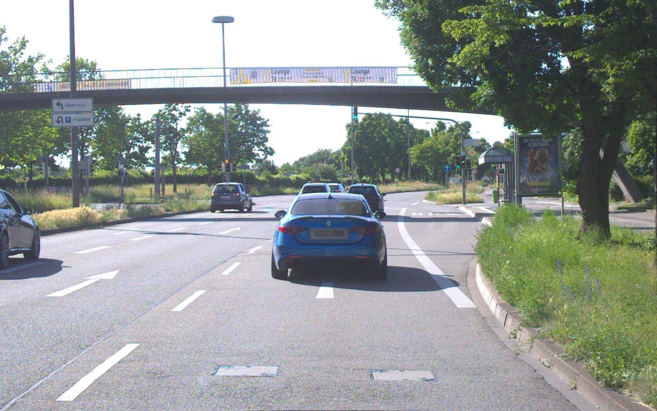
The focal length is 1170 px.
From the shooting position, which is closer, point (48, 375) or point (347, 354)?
point (48, 375)

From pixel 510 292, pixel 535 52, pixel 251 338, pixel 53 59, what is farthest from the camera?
pixel 53 59

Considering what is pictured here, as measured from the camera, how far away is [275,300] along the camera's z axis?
53.4 feet

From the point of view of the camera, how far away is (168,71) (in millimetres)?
56351

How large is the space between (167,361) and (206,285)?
25.8 feet

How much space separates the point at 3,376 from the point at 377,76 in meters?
46.7

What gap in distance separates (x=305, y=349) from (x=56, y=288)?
7772 mm

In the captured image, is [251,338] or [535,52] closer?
[251,338]

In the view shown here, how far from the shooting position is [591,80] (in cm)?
2339

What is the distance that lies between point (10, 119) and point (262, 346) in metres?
57.2

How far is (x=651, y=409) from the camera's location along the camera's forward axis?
768 centimetres

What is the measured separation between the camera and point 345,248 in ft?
58.6

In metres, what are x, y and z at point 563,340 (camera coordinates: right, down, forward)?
(2.10, 1.22, 10.39)

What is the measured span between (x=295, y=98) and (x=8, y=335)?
45.5m

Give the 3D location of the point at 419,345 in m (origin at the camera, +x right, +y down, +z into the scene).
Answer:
(0.94, 1.44, 11.82)

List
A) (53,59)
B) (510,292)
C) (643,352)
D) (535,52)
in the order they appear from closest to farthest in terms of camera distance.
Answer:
(643,352) → (510,292) → (535,52) → (53,59)

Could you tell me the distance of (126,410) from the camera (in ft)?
27.0

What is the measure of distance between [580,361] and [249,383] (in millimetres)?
2704

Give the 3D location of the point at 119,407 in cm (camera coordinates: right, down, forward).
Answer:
(-147, 146, 834)

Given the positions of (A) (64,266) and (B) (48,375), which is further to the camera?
(A) (64,266)

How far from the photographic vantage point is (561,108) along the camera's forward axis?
23197mm

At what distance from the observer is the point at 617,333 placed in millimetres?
10250

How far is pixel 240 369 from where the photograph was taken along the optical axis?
10.1m
